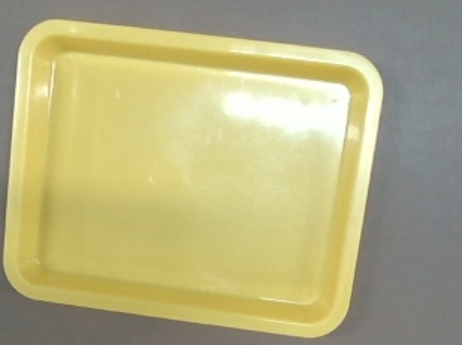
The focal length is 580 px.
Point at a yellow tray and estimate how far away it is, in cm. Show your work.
Location: (189, 184)
Edge pixels: (11, 157), (365, 198)
Apparent size = √((365 − 11)² + (198 − 157)²) = 356 px
True size ≈ 32.9 cm
Depth = focal length × true size / apparent size = 580 × 32.9 / 356 = 53.6 cm
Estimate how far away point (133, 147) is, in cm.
55.9
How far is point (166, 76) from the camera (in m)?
0.547
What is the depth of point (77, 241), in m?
0.578
